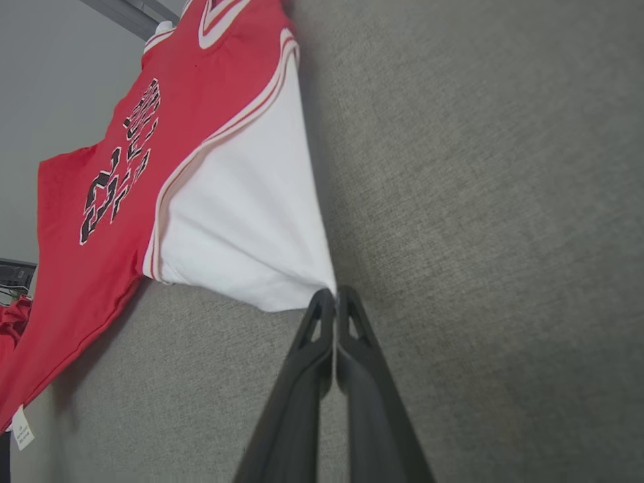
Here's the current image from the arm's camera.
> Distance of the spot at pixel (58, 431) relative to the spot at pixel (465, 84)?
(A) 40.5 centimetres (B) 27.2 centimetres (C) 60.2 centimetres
A
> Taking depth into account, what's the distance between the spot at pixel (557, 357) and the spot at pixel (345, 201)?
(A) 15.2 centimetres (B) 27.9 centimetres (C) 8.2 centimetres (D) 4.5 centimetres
C
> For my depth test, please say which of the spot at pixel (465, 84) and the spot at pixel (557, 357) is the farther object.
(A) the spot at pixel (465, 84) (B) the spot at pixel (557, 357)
A
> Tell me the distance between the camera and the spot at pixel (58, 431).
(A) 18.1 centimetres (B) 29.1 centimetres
B
